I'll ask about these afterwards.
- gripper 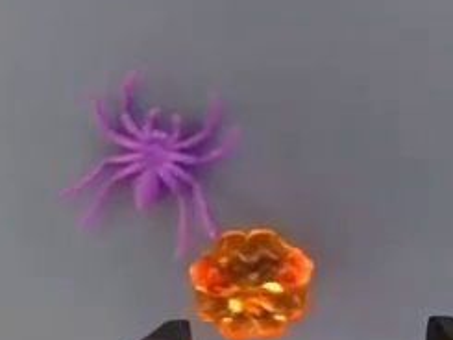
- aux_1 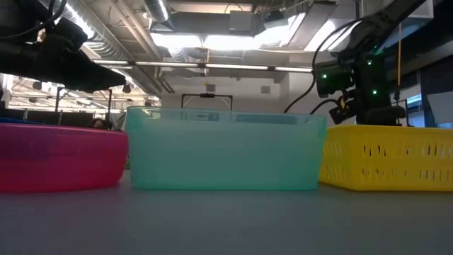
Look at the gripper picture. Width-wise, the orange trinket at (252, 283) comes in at 23 mm.
